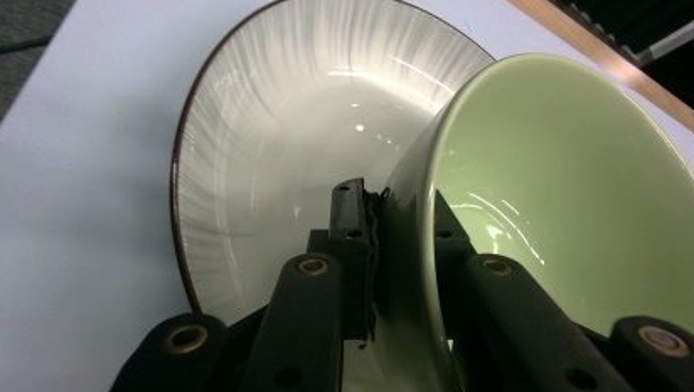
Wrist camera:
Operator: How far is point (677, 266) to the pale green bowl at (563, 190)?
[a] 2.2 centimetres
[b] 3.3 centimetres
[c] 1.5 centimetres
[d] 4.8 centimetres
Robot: d
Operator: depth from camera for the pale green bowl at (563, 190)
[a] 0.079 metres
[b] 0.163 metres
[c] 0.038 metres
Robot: b
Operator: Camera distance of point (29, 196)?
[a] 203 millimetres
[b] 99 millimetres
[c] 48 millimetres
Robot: b
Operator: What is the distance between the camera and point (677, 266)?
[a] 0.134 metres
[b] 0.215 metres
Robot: a
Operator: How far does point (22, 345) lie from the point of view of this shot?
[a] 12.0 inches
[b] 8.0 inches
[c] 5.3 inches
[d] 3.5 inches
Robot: d
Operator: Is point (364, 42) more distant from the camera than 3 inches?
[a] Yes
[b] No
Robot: a
